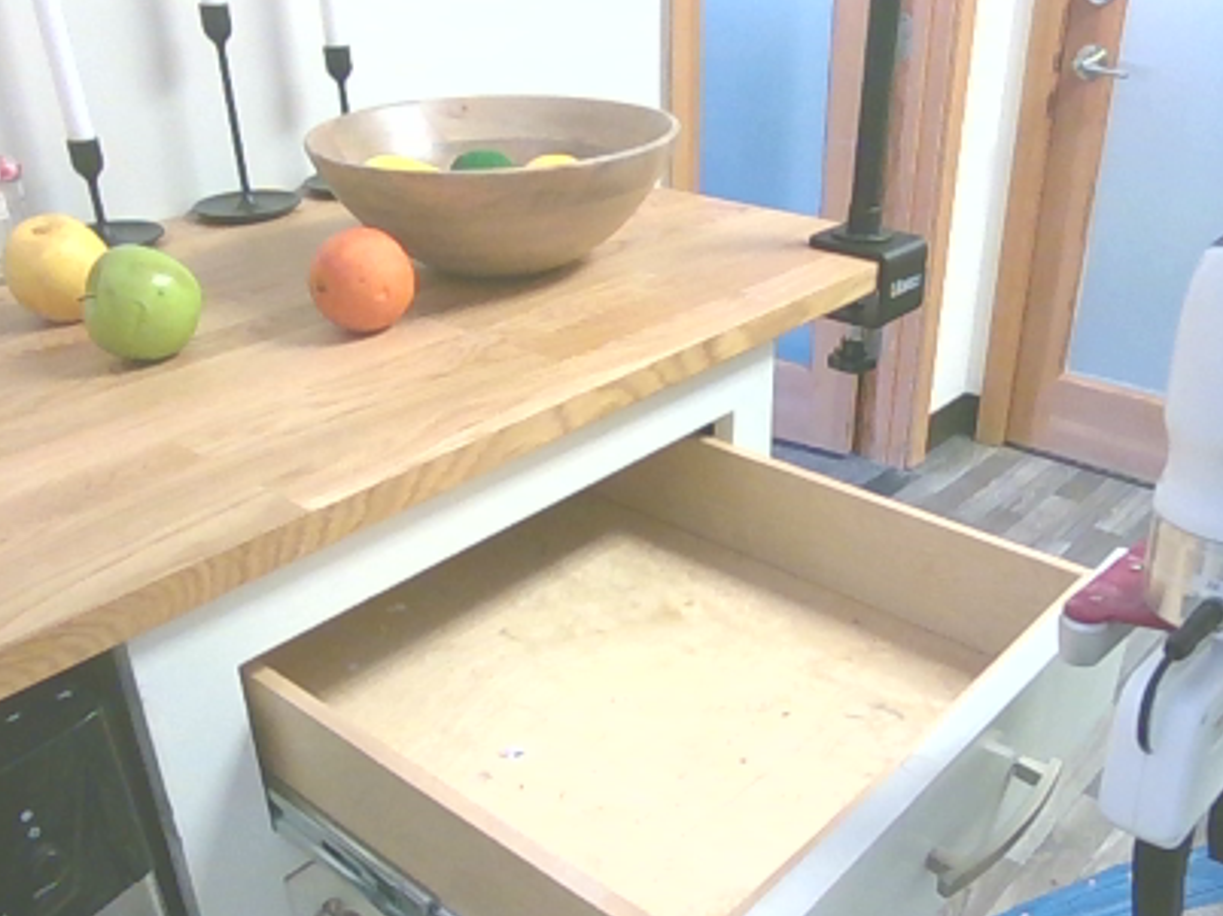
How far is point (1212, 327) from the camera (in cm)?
48.3
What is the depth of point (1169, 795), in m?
0.494
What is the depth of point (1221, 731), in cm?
51.7
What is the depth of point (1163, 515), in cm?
52.6
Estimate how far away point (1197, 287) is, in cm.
49.2
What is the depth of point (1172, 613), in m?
0.530
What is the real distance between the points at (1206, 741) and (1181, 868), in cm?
8.9
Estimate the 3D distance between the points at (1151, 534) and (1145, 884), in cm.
16.9
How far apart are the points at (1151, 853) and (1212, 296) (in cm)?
25.7
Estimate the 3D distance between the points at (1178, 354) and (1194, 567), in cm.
9.2
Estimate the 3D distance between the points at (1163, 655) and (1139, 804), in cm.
6.7
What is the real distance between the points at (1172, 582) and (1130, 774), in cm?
8.8
